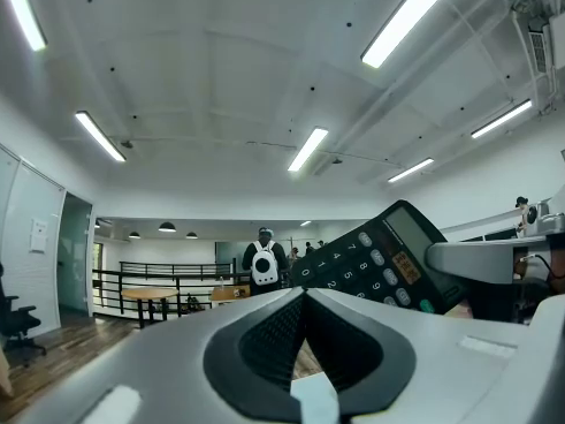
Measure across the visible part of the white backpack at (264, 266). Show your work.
Real size ≈ 47.6 cm
Edges: (264, 247), (264, 285)
Size in the image = 285 - 247 = 38 px
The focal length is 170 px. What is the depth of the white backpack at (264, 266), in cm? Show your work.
Depth = focal length * real size / size in the image = 170 * 47.6 / 38 = 212.9 cm
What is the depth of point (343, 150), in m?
3.72
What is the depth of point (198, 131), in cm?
289.6
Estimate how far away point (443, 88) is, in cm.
202.6
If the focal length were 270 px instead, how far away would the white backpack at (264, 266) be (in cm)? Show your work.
Depth = focal length * real size / size in the image = 270 * 47.6 / 38 = 338.2 cm
